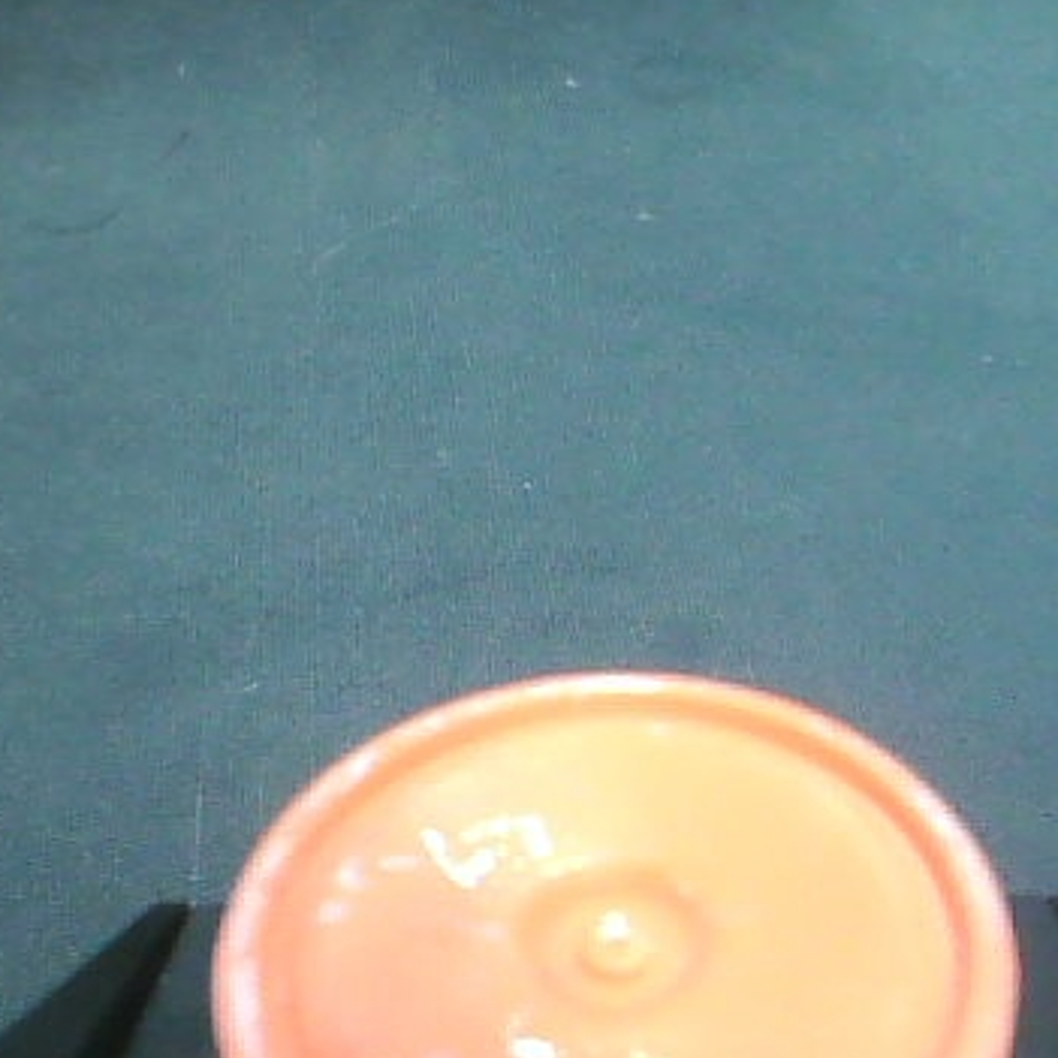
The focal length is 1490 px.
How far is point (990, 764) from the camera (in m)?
0.497
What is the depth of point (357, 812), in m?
0.097
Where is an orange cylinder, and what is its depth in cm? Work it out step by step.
Pixel: (619, 972)
Opposite edges: (218, 1018), (1011, 1018)
Size in the image = 1011 − 218 = 793 px
Physical size ≈ 4.4 cm
Distance = focal length × physical size ÷ size in the image = 1490 × 4.4 ÷ 793 = 8.3 cm
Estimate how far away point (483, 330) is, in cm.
63.2
